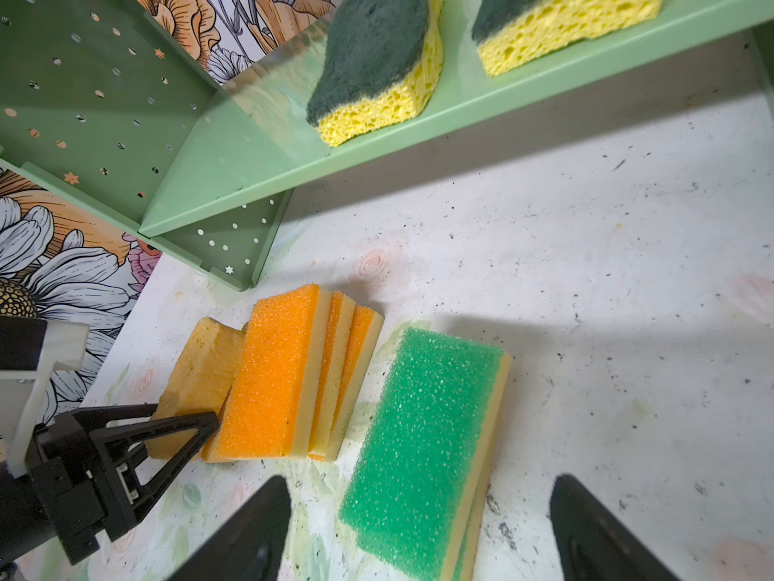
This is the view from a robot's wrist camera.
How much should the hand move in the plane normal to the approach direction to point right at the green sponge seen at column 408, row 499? 0.2 inches to the left, 3.0 inches down
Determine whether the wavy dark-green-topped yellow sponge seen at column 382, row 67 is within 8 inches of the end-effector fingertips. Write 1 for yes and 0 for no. 1
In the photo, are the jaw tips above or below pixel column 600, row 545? above
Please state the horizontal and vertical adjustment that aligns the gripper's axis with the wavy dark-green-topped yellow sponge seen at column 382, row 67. 0.6 inches to the left, 4.4 inches up
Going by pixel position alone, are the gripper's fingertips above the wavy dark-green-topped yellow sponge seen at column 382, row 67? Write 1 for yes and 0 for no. 0
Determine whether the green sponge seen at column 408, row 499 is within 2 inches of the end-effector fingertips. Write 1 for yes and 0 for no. 0
